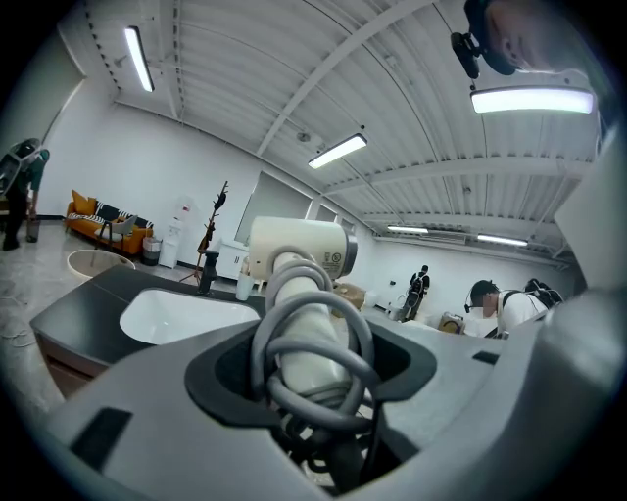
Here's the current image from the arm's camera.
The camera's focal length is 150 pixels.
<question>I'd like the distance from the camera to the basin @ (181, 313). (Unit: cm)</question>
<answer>34 cm</answer>
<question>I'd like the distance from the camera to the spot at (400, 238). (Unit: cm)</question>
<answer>484 cm</answer>
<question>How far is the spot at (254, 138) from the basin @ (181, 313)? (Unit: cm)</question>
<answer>325 cm</answer>
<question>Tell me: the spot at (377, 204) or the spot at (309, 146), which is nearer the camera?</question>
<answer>The spot at (309, 146)</answer>
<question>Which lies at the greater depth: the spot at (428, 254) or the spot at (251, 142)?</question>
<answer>The spot at (428, 254)</answer>
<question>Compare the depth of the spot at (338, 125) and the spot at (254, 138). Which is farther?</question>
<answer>The spot at (254, 138)</answer>
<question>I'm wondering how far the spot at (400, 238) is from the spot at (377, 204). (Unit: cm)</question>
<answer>192 cm</answer>
